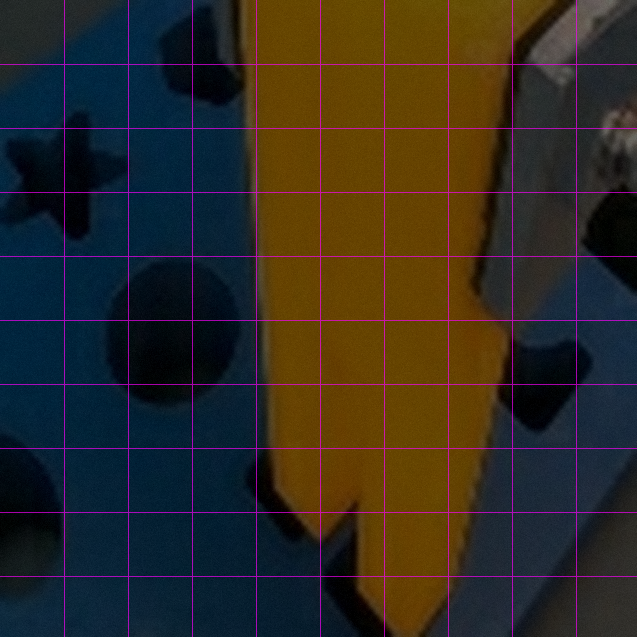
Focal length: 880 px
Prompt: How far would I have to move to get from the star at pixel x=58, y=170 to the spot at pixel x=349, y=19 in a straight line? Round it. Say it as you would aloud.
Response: Nine inches

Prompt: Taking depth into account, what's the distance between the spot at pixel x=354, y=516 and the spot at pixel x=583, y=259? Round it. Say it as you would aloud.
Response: Four inches

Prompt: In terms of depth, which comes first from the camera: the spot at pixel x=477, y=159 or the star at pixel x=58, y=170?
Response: The spot at pixel x=477, y=159

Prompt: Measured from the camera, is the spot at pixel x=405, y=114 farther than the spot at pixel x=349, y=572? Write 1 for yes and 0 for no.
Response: 0

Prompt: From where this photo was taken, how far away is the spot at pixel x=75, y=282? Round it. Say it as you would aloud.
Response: Eleven inches

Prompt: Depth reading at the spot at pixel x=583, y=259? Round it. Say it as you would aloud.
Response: Eleven inches

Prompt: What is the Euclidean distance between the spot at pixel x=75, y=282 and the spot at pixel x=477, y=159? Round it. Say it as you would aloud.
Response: Eight inches

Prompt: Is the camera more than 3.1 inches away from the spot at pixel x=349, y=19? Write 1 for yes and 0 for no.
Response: 1

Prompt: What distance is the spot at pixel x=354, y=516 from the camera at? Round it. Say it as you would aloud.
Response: Ten inches

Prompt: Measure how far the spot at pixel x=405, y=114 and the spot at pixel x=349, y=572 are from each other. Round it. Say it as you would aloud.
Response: Six inches

